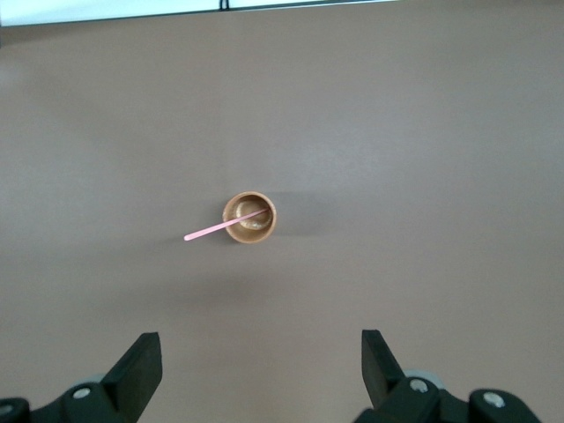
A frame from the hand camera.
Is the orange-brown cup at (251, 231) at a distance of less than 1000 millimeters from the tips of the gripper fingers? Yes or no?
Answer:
Yes
